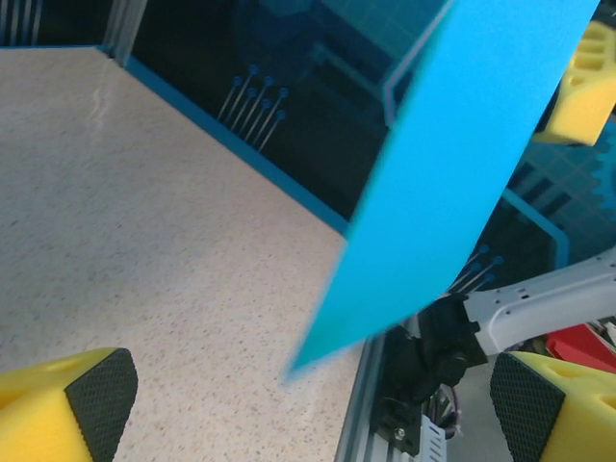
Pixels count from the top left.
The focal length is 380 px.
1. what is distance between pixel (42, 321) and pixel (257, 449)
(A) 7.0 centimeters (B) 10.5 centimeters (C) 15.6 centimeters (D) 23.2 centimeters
D
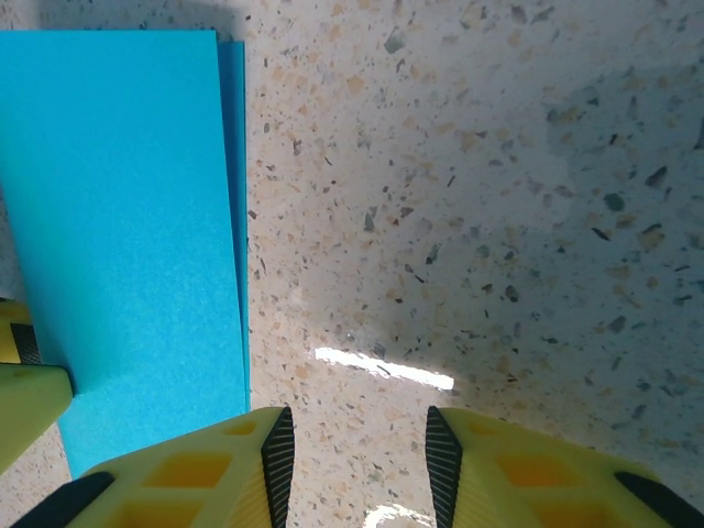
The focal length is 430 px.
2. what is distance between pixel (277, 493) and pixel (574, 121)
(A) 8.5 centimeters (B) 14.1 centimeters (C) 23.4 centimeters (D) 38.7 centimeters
A
